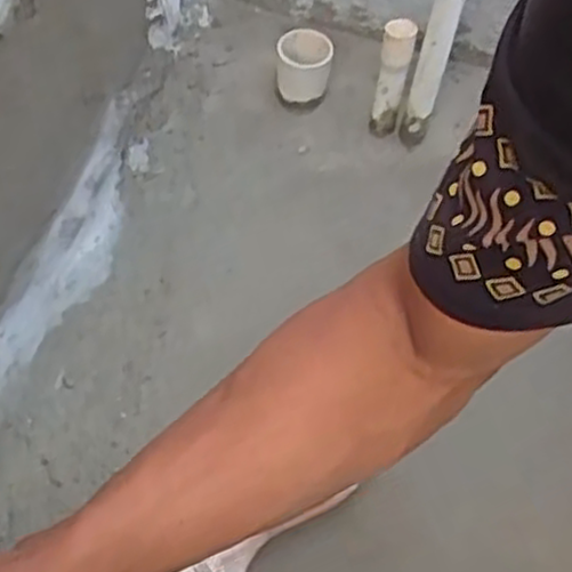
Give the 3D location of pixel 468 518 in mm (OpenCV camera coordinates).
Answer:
(124, 158, 589)

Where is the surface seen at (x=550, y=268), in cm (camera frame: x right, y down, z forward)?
(10.3, -0.7, 34.1)

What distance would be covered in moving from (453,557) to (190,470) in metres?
0.242

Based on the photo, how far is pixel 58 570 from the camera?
0.388 meters

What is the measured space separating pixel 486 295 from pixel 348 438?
0.364 ft

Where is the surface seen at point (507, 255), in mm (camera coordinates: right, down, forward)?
(88, -12, 348)

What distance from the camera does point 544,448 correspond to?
0.614m

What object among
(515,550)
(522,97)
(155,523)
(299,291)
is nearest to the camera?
(522,97)

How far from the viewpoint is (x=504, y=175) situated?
34.0 cm

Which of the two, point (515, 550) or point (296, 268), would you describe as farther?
point (296, 268)

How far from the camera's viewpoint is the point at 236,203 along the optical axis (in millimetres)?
714

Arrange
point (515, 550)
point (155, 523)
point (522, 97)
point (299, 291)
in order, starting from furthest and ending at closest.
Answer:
1. point (299, 291)
2. point (515, 550)
3. point (155, 523)
4. point (522, 97)

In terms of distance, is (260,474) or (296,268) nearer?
(260,474)

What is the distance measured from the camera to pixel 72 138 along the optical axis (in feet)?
2.143

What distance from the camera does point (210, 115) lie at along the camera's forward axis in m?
0.755

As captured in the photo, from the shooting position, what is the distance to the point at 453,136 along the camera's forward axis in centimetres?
75.9

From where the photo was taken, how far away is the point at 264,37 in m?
0.796

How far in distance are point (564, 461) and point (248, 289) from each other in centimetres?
26.0

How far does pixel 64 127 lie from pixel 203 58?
0.192m

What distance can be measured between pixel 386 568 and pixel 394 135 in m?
0.361

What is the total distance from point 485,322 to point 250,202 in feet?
1.207

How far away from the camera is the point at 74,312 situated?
2.110ft

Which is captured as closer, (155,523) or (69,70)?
(155,523)
